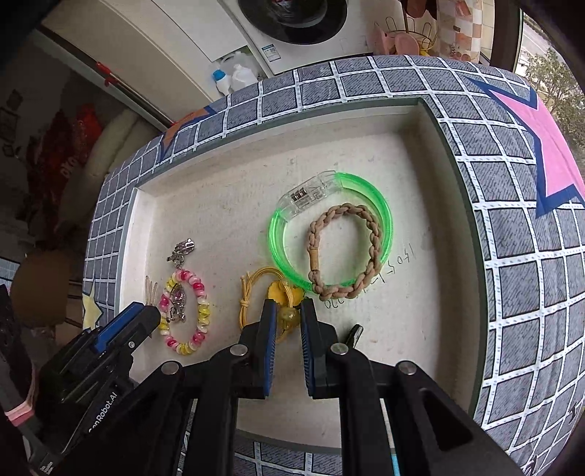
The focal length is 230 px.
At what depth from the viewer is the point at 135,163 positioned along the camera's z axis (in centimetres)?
29.1

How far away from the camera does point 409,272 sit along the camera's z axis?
11.8cm

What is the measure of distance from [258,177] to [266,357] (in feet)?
0.467

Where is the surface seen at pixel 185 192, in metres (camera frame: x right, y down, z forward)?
(-0.105, -0.060, 0.212)

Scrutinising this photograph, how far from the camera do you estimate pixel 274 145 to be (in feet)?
0.544

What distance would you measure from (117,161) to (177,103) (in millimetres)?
398

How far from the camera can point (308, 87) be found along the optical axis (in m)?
0.182

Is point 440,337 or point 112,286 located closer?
point 440,337

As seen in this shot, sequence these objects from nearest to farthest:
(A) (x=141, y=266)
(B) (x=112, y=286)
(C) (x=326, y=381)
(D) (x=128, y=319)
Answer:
1. (C) (x=326, y=381)
2. (D) (x=128, y=319)
3. (A) (x=141, y=266)
4. (B) (x=112, y=286)

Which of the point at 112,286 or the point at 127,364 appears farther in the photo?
the point at 112,286

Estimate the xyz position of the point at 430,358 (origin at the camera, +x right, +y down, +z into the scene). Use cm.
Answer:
(8.5, 6.3, 10.1)

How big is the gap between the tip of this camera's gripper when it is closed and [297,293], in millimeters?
13

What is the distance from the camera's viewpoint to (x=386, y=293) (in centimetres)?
12.1

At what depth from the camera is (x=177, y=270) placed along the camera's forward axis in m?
0.179

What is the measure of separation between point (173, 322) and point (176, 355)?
3.1 centimetres

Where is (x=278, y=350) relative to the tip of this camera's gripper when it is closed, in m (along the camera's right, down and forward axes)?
(-0.006, 0.029, 0.008)

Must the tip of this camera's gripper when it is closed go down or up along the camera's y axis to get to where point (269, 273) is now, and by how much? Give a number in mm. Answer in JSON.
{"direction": "up", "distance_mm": 21}

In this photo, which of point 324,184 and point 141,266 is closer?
point 324,184

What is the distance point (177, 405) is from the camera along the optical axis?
52 mm

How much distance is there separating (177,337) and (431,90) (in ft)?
1.058

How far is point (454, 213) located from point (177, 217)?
9.16 inches

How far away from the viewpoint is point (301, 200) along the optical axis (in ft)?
0.475

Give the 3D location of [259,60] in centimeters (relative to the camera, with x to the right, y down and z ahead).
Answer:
(-14.5, -103.6, 89.9)

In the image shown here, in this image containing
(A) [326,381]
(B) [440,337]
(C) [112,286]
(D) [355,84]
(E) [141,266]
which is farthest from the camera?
(C) [112,286]

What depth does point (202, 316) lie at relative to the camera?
16.0cm

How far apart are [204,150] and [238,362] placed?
0.559ft

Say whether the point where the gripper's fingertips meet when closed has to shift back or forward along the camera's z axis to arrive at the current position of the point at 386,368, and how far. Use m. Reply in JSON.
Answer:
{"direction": "back", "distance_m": 0.063}
